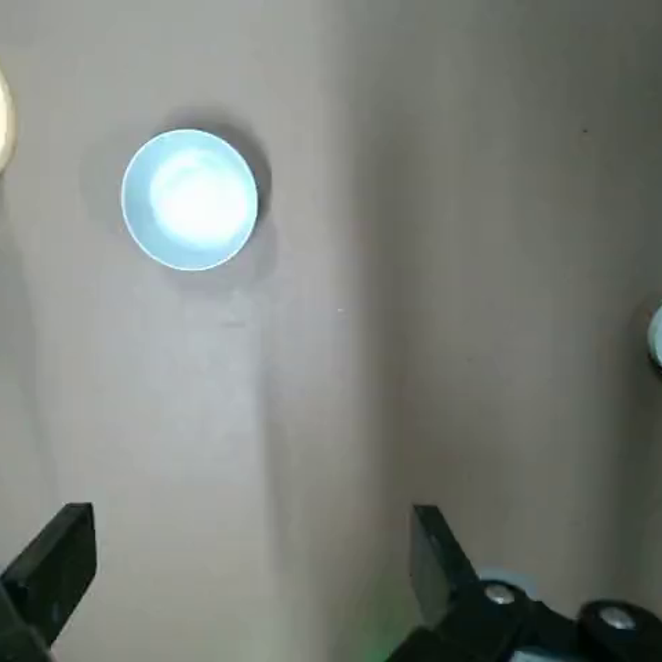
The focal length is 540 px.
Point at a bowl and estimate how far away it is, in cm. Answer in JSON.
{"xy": [189, 192], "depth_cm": 50.2}
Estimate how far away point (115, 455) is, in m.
0.590
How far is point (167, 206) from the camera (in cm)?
50.4
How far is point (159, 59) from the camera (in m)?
0.479
